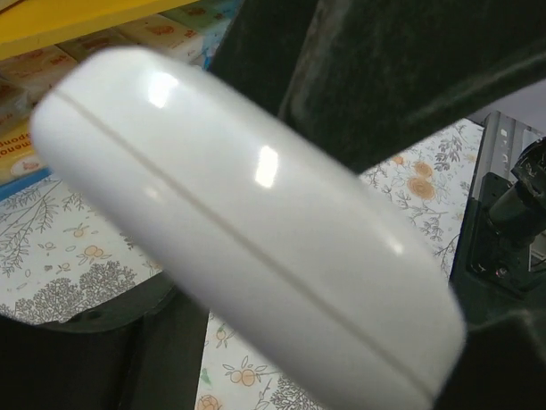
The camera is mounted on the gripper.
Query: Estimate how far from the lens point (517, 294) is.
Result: 39.5 cm
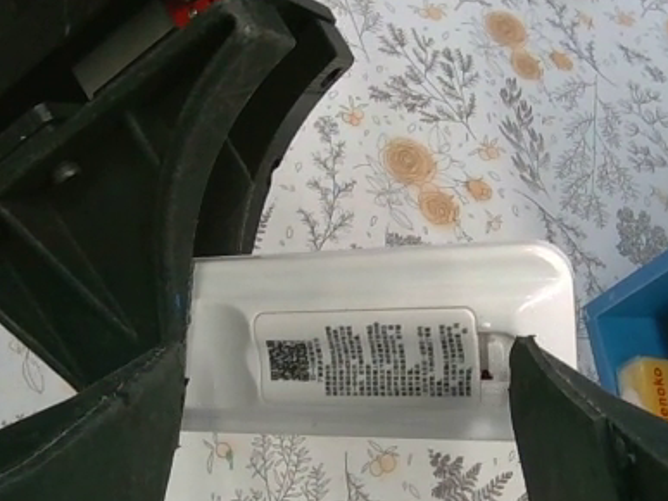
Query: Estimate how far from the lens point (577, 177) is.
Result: 52.4 cm
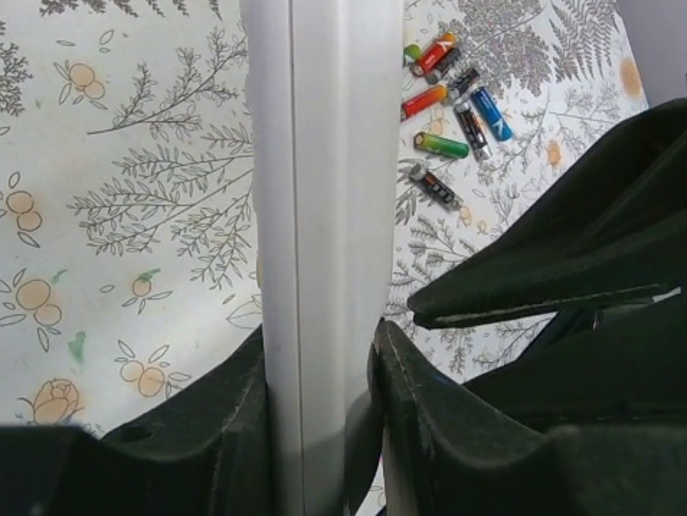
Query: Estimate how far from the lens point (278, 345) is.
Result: 9.1 cm
